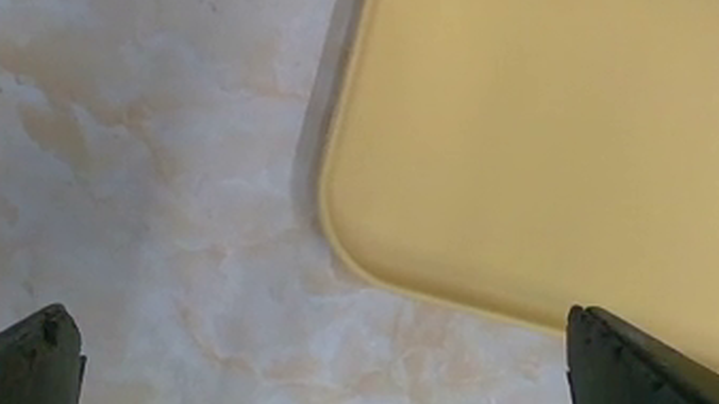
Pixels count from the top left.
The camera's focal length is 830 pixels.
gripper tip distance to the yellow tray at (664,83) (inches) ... 9.3
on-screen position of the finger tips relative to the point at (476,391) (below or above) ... above
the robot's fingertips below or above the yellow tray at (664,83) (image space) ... below
